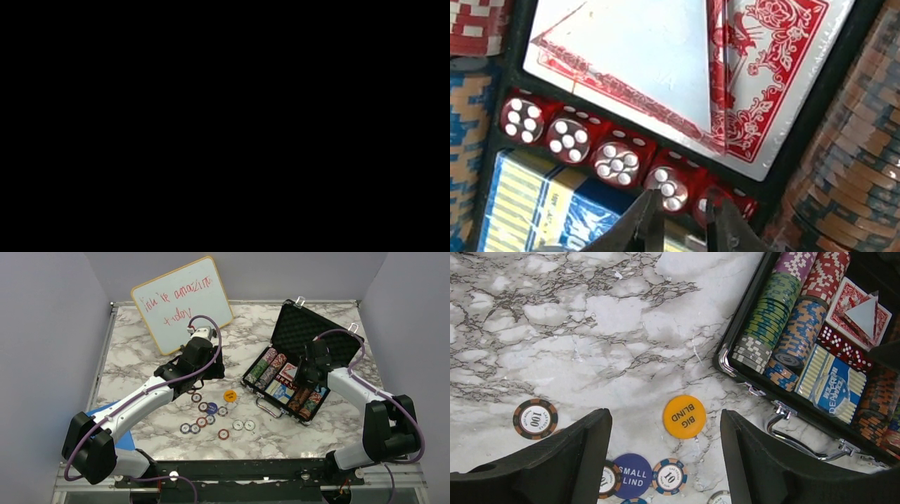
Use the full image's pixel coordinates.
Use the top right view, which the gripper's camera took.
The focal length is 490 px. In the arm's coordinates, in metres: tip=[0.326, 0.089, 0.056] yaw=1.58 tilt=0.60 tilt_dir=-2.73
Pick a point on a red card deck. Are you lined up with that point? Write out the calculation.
Red card deck: at (783, 31)
Where the gripper would land if lowered straight down: (700, 189)
Offset right in the picture ≈ 0.025 m
Offset up in the picture ≈ 0.053 m
Picture right, in the arm's axes = (cos(yaw), sin(yaw)) = (cos(1.58), sin(1.58)) = (-0.009, 1.000)
Picture up, in the arm's axes = (-sin(yaw), cos(yaw)) = (-1.000, -0.009)
Move = offset right · picture right + offset up · picture up = 0.025 · (-0.009, 1.000) + 0.053 · (-1.000, -0.009) = (-0.053, 0.025) m
New position = tip + move = (0.326, 0.089) + (-0.053, 0.025) = (0.273, 0.114) m
Distance to move = √((-0.053)² + 0.025²) = 0.059 m
Lined up (within 0.02 m)? 0.059 ≥ 0.02, so no
